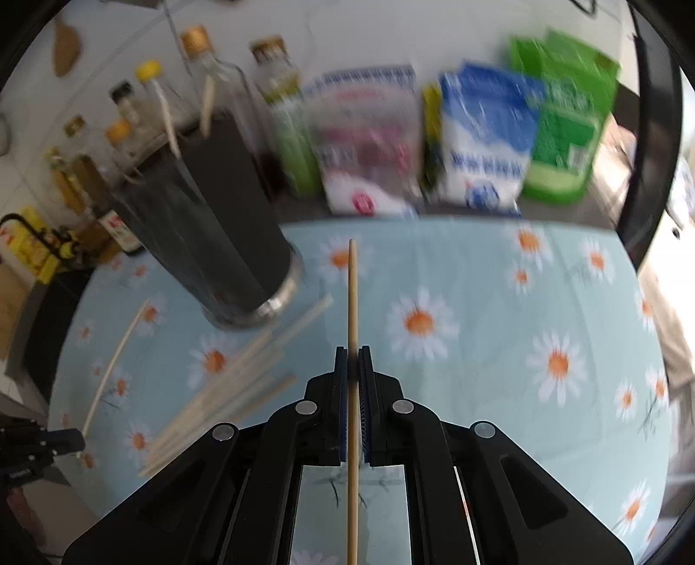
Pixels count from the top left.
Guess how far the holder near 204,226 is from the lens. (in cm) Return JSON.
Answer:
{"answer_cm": 15}
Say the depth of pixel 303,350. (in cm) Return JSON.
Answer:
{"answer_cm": 21}
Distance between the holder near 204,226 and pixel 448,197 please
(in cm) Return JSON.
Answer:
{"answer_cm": 24}
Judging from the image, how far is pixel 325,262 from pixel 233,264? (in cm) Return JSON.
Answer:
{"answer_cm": 10}
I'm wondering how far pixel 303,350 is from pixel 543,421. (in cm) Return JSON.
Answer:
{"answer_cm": 20}
